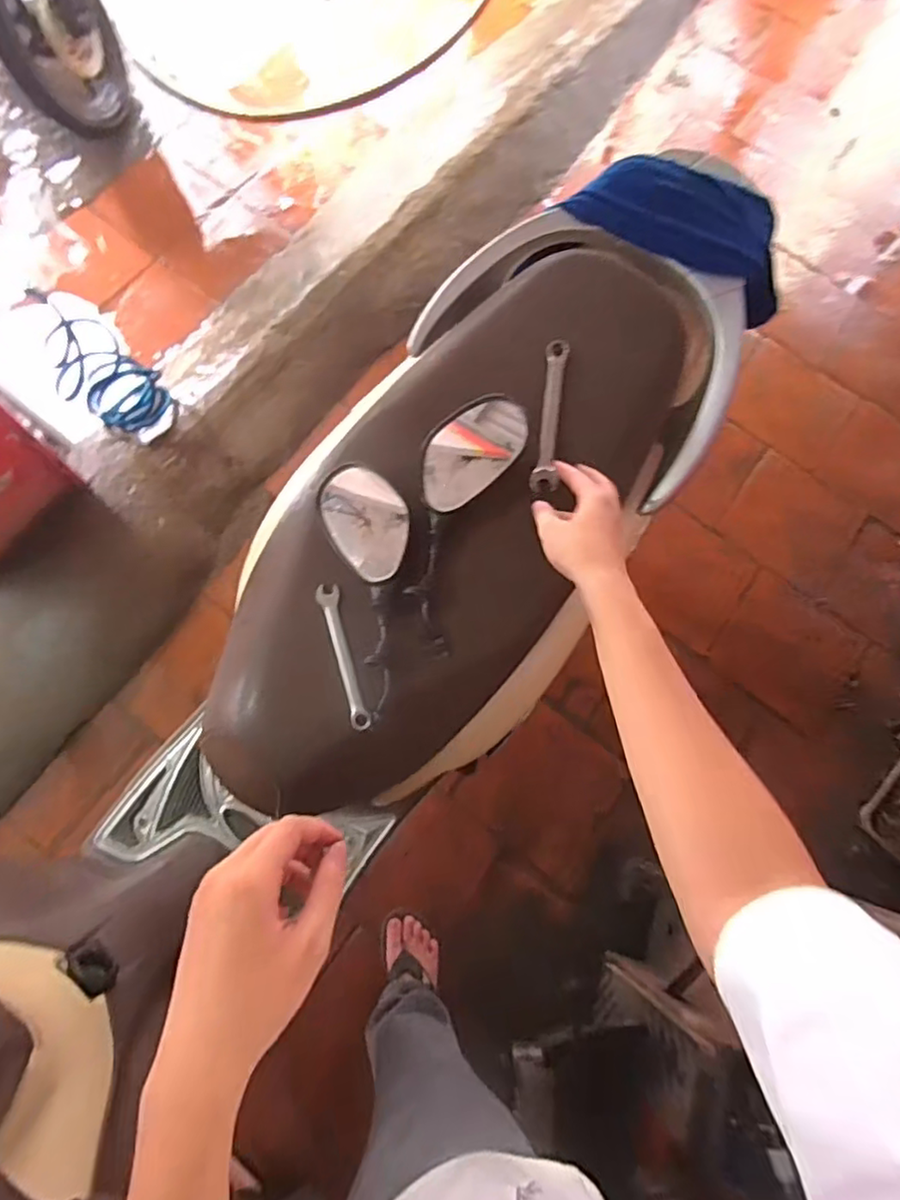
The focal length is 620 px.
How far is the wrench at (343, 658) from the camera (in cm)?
66.5
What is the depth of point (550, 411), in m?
0.675
